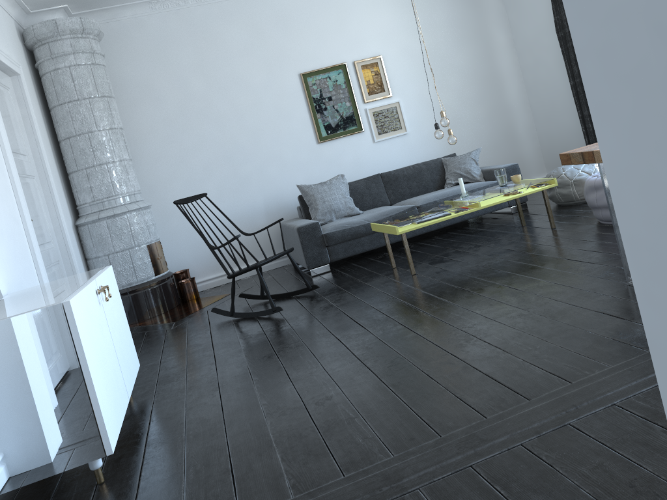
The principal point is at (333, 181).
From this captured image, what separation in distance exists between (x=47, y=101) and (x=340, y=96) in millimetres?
3061

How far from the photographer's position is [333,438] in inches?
82.9

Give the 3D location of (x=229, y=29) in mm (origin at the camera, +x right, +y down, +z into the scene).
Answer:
(-1139, -1667, 6286)

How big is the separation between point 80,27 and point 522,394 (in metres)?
4.96

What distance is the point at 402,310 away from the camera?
11.4 ft

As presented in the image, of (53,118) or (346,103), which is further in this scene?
(346,103)

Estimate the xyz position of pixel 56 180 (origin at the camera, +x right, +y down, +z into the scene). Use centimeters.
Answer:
(-251, -1, 520)

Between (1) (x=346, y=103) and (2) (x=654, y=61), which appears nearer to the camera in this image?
(2) (x=654, y=61)

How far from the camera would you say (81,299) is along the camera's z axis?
2366mm

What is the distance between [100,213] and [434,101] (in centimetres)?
390

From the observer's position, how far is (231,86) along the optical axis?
6275mm

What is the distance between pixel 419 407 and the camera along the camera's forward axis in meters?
2.16

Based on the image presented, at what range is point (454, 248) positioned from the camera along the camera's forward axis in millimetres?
4857

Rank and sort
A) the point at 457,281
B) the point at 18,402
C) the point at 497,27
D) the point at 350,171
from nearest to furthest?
1. the point at 18,402
2. the point at 457,281
3. the point at 350,171
4. the point at 497,27

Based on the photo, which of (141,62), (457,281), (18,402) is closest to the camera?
(18,402)

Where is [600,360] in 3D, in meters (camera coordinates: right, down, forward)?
(1.00, 0.67, 2.16)

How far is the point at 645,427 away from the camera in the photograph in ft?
5.48

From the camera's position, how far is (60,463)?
2.14 m

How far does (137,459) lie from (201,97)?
438cm

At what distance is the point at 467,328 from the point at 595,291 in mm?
683

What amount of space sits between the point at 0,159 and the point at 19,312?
2.26 metres

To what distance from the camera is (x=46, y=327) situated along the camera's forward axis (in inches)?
84.4
